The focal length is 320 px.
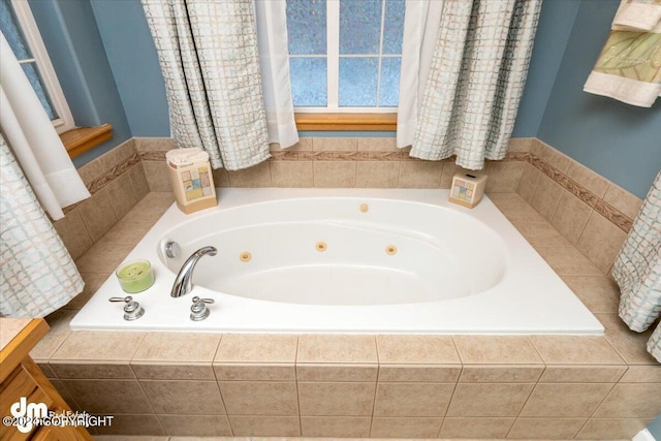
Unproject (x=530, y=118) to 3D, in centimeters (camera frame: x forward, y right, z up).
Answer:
(168, 105, 54)

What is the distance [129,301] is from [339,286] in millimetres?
1006

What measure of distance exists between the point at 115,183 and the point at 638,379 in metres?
2.19

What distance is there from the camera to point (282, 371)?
0.95 meters

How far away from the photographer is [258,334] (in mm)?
1021

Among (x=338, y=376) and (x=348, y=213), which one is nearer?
(x=338, y=376)

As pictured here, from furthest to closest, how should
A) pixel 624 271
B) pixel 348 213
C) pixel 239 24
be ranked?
pixel 348 213
pixel 239 24
pixel 624 271

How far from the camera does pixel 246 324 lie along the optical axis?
103cm

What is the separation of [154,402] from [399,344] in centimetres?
81

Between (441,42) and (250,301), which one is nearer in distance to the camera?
(250,301)

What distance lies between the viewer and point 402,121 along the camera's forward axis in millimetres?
1591

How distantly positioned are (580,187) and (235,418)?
167cm

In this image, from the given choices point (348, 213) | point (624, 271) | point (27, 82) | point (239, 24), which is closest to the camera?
point (27, 82)

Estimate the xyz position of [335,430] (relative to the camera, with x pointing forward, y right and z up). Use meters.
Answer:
(1.14, 0.02, -0.74)

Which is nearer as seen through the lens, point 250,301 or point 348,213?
point 250,301

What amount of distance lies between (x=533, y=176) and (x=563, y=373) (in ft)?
3.64

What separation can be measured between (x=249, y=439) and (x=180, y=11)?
1.65 meters

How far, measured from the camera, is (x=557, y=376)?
958mm

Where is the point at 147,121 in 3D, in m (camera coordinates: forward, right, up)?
(1.70, -0.97, 0.53)

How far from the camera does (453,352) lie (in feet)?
3.17

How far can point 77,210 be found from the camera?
4.43ft

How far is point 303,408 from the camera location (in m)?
1.06

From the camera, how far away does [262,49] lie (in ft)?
4.84
